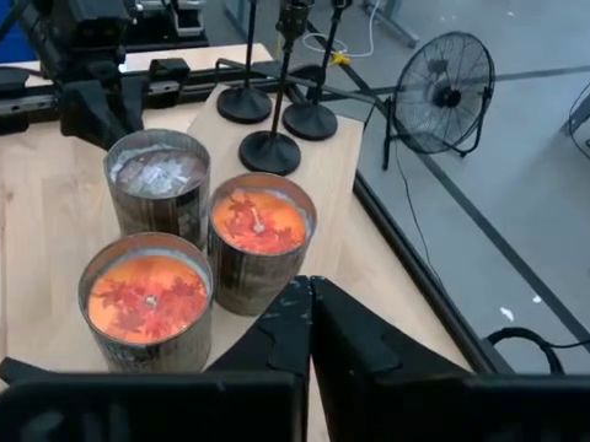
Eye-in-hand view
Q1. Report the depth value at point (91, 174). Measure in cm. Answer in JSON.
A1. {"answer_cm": 56.8}

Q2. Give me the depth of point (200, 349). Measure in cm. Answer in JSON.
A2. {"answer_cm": 24.8}

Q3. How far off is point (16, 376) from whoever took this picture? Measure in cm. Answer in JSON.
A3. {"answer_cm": 22.8}

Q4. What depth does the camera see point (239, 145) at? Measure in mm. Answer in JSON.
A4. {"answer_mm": 451}

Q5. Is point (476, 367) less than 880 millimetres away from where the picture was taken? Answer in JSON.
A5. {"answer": true}

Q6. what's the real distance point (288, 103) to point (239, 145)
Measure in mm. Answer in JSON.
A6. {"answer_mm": 100}

